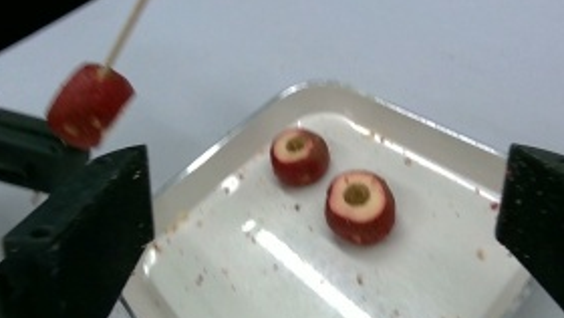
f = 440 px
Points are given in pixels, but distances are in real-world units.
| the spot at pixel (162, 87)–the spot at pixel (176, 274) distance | 0.161m |
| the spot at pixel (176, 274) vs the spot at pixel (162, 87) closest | the spot at pixel (176, 274) |
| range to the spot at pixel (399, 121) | 0.213m |
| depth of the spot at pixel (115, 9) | 0.450m |
